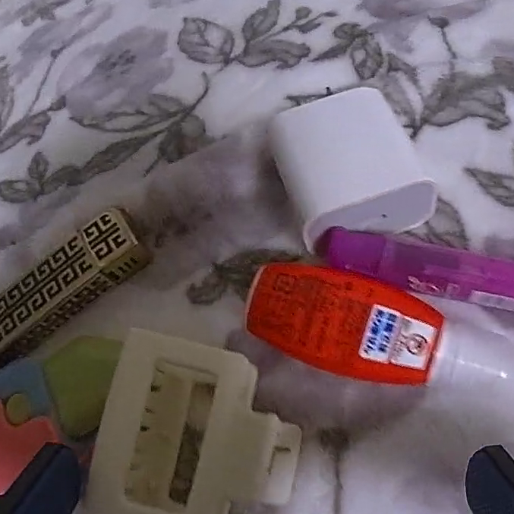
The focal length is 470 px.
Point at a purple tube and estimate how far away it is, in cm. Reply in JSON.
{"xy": [466, 277], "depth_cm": 12.0}
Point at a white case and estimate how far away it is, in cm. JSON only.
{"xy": [352, 167], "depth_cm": 12.7}
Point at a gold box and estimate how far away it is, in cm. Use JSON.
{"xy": [56, 300], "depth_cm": 14.5}
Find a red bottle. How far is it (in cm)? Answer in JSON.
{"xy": [345, 334], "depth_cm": 11.9}
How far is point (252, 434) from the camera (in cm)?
11.0
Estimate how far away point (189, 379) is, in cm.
12.2
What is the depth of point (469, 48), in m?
0.17
